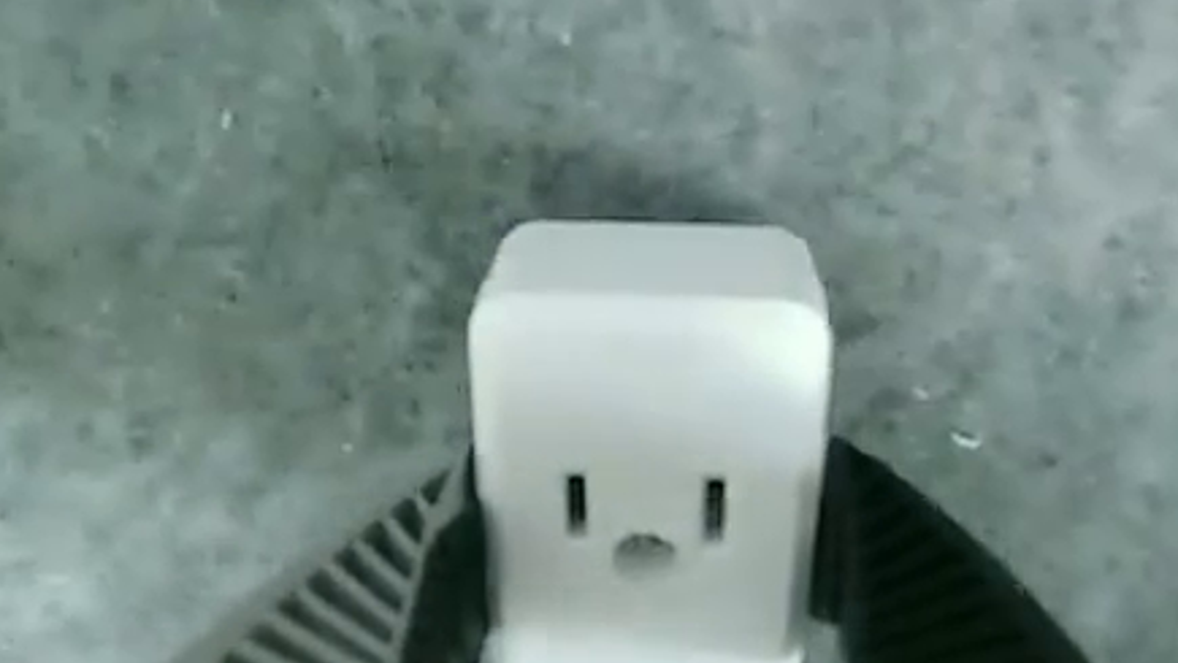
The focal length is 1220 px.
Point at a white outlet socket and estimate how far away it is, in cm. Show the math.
Pixel: (648, 447)
Edge pixels: (483, 507), (816, 507)
Apparent span = 816 - 483 = 333 px
True span ≈ 2.8 cm
Distance = focal length · true span / apparent span = 1220 · 2.8 / 333 = 10.3 cm
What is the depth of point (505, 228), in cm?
11.4
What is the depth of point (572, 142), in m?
0.110
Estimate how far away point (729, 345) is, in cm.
9.6
